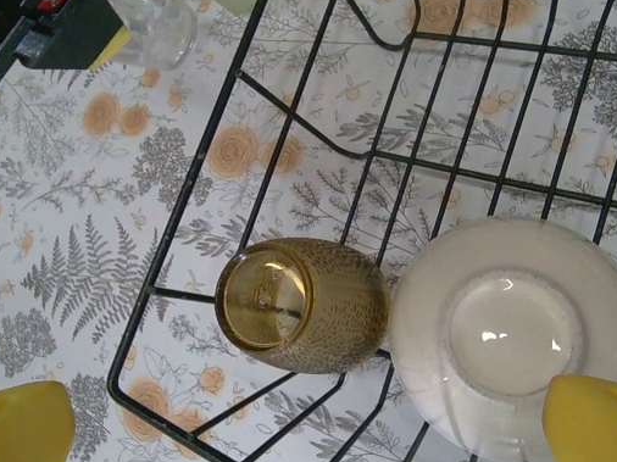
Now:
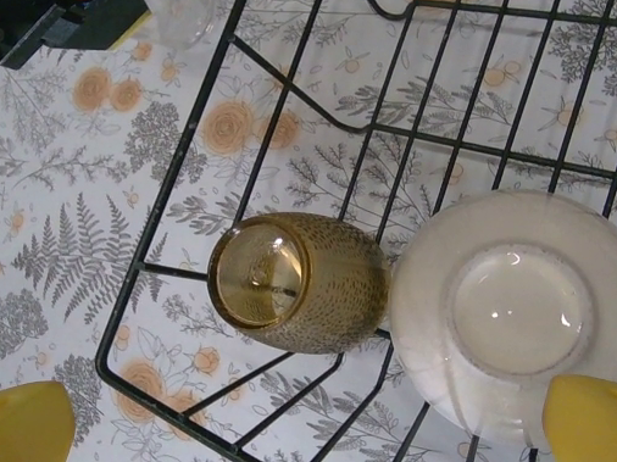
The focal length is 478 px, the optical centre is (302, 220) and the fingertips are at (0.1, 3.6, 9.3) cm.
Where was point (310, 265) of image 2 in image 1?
[313, 289]
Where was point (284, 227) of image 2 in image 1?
[289, 253]
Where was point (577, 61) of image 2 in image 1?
[568, 91]
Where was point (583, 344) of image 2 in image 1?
[573, 367]
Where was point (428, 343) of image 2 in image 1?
[426, 364]
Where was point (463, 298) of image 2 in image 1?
[459, 321]
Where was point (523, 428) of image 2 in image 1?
[520, 447]
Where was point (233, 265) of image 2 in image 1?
[239, 288]
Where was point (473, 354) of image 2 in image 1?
[469, 375]
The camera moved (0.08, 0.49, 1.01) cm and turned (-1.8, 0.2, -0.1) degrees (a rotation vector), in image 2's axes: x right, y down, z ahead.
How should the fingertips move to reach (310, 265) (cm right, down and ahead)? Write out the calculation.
Match in image 1: (313, 289)
Lens distortion: small
With the camera's turn undone = (313, 289) rotated by (1.8, -0.2, 0.1) degrees = (311, 274)
Disparity in y = 274 − 265 = 9 px, too small to triangulate
Estimated depth ≈ 18.8 cm
Right of the camera = (x − centre x) × depth ÷ focal length = (310 − 302) × 18.8 ÷ 478 = 0.3 cm
Down from the camera = (y − centre y) × depth ÷ focal length = (265 − 220) × 18.8 ÷ 478 = 1.8 cm
From the fingertips = (right, down, depth) − fingertips = (0.3, 1.8, 18.8) − (0.1, 3.6, 9.3) = (0.2, -1.8, 9.5) cm
Between the fingers? no
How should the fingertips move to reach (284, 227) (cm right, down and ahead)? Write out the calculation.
Match in image 1: (289, 253)
Lens distortion: small
With the camera's turn undone = (289, 253) rotated by (1.8, -0.2, 0.1) degrees = (287, 238)
Disparity in y = 238 − 227 = 11 px
Pixels from centre = 238 − 220 = 18 px
Depth = (focal length × move down − pixels from centre × move ahead) ÷ disparity = (478 × 0.49 − 18 × 1.01) ÷ 11 = (234.22 − 18.18) ÷ 11 = 216.04 ÷ 11 = 19.6 cm
Right of the camera = (x − centre x) × depth ÷ focal length = (284 − 302) × 19.6 ÷ 478 = -0.7 cm
Down from the camera = (y − centre y) × depth ÷ focal length = (227 − 220) × 19.6 ÷ 478 = 0.3 cm
From the fingertips = (right, down, depth) − fingertips = (-0.7, 0.3, 19.6) − (0.1, 3.6, 9.3) = (-0.8, -3.3, 10.3) cm
Between the fingers? no
